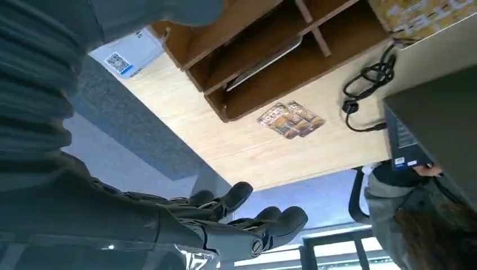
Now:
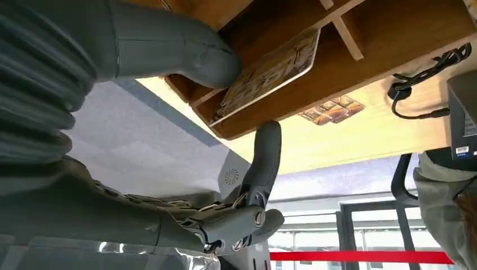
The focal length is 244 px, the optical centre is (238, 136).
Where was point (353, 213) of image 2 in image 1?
[315, 247]
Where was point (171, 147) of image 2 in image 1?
[132, 182]
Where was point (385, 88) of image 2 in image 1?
[340, 105]
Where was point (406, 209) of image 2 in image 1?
[362, 240]
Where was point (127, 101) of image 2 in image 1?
[88, 132]
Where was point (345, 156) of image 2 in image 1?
[310, 170]
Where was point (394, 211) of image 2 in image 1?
[352, 243]
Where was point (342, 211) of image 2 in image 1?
[305, 246]
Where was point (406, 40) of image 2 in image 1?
[354, 44]
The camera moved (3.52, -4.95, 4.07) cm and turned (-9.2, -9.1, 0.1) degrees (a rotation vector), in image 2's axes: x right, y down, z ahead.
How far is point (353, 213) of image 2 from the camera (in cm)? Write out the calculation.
In image 1: (315, 247)
Lens distortion: small
With the camera's turn undone = (315, 247) rotated by (9.2, 9.1, -0.1) degrees = (354, 208)
Parallax in y = 208 - 213 = -5 px, too small to triangulate
Depth ≈ 340.8 cm
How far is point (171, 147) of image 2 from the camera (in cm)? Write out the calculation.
In image 1: (132, 182)
Lens distortion: small
With the camera's turn undone = (132, 182) rotated by (9.2, 9.1, -0.1) degrees = (177, 141)
Parallax in x = 177 - 171 = 6 px, too small to triangulate
Depth ≈ 222.1 cm
